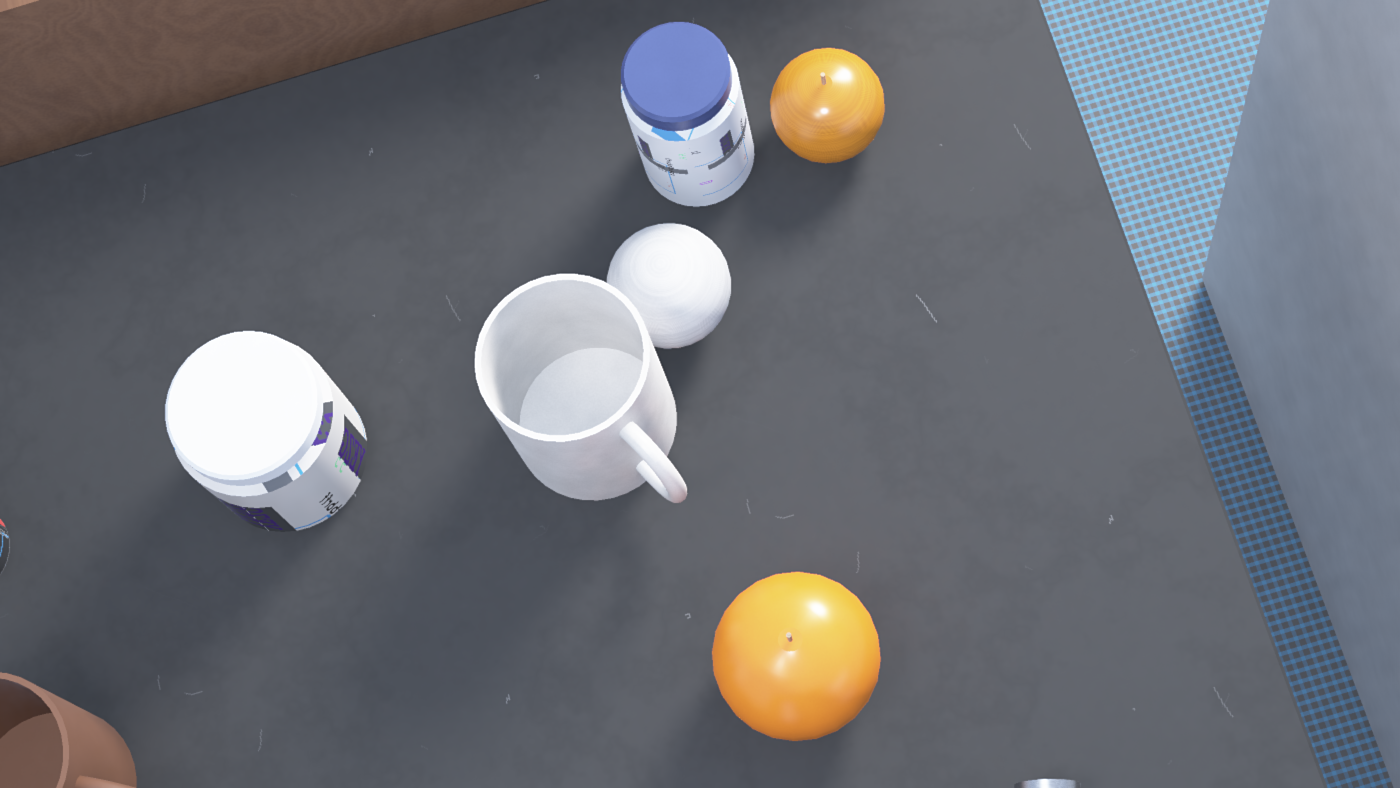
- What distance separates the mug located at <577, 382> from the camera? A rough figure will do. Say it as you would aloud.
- one hundred twenty-eight centimetres
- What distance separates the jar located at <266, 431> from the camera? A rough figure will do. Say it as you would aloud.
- one hundred nineteen centimetres
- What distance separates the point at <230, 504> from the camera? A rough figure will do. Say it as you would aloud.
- one hundred twenty-three centimetres
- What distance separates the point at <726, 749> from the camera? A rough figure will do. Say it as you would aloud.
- one hundred twenty-two centimetres
